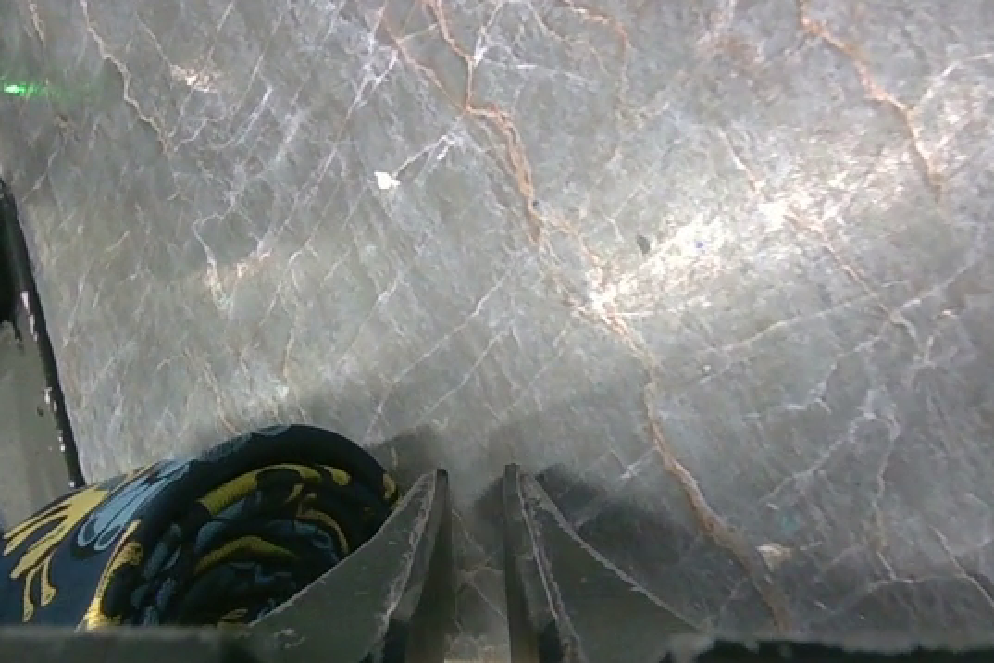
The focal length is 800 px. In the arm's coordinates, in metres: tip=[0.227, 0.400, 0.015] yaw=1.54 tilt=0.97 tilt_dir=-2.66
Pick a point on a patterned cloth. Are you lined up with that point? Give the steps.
Patterned cloth: at (186, 543)
Going straight down, the gripper lands at: (501, 482)
Error right in the image ≈ -0.033 m
Error up in the image ≈ -0.006 m
Image right, in the arm's axes = (cos(yaw), sin(yaw)) = (cos(1.54), sin(1.54)) = (0.031, 1.000)
Image up, in the arm's axes = (-sin(yaw), cos(yaw)) = (-1.000, 0.031)
Move = error right × image right + error up × image up = -0.033 × (0.031, 1.000) + (-0.006) × (-1.000, 0.031) = (0.005, -0.033) m
Target = tip + move = (0.227, 0.400) + (0.005, -0.033) = (0.232, 0.367) m
Distance to move = √(0.005² + (-0.033)²) = 0.033 m
Lined up (within 0.02 m)? 0.033 ≥ 0.02, so no
